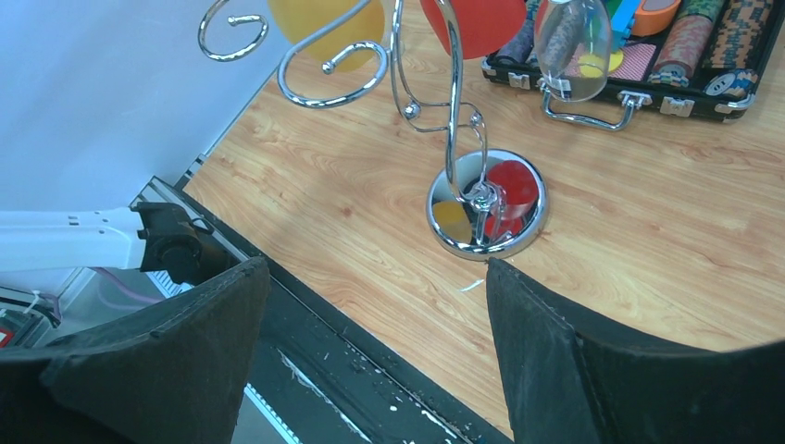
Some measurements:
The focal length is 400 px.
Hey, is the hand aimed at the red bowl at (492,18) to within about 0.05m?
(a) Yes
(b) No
b
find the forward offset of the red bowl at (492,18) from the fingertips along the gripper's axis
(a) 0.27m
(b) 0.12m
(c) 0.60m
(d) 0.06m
a
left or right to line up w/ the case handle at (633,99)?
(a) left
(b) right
b
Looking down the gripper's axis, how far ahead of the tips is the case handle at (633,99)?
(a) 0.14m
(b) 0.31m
b
